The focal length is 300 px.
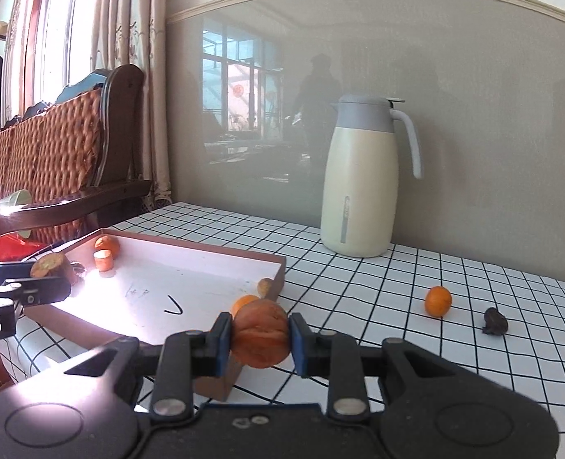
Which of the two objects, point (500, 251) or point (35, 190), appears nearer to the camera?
point (500, 251)

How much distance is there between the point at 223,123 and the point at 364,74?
1.195ft

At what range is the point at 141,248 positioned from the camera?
0.456m

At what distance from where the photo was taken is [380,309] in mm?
376

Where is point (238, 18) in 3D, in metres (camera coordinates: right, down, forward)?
(-0.098, -0.525, 0.623)

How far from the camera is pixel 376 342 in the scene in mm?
313

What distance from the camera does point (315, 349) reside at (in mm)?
97

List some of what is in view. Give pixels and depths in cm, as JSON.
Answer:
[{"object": "orange-brown fruit", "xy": [261, 339], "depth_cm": 12.1}, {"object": "woven cushion", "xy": [47, 149], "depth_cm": 81.9}, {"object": "black grid", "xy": [392, 297], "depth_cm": 40.2}, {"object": "dark shrivelled fruit", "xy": [495, 322], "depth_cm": 30.2}]

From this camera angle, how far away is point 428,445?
0.041m

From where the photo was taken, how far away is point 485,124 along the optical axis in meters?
0.468

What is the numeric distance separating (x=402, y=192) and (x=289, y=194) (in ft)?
0.834

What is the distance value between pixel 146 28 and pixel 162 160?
412 mm

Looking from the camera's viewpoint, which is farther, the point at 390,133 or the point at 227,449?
the point at 390,133

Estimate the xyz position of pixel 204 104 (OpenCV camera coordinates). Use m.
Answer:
(-0.199, -0.328, 0.737)

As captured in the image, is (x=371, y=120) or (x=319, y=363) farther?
(x=371, y=120)

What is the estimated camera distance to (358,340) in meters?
0.316

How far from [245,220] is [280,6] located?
0.518m

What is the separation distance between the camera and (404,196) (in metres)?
0.584
